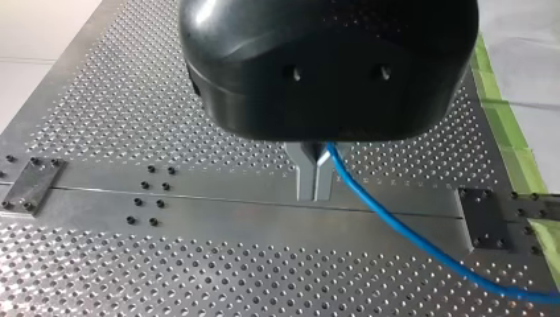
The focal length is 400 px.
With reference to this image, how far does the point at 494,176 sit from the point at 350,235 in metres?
0.250

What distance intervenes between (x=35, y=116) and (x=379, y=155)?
1.849 feet

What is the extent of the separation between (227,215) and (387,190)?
0.231 meters

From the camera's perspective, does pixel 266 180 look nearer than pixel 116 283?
No

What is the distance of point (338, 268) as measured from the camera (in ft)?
1.629

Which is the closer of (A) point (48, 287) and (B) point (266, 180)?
(A) point (48, 287)

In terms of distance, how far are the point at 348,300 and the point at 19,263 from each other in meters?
0.400

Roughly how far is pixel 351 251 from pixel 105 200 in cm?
34.3

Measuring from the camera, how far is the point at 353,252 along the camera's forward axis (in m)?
0.512

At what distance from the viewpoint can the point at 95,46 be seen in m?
0.799

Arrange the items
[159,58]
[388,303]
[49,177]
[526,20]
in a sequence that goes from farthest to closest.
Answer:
1. [526,20]
2. [159,58]
3. [49,177]
4. [388,303]

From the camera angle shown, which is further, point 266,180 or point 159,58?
point 159,58

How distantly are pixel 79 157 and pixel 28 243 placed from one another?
14.9 centimetres

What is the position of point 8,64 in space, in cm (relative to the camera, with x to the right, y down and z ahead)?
(-126.8, -49.2, 184.2)

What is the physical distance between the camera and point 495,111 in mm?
699

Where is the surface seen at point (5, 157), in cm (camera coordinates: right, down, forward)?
(-41.6, -2.0, 60.0)

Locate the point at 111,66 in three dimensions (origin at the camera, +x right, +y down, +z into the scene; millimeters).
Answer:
(-325, -196, 757)

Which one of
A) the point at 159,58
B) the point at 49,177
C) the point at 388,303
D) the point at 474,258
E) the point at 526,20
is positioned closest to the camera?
the point at 388,303

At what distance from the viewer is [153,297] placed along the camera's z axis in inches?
18.37

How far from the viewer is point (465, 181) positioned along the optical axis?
23.39 inches

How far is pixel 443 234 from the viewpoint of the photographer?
534 millimetres

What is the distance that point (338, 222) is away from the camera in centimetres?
54.2

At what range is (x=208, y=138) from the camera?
2.100ft
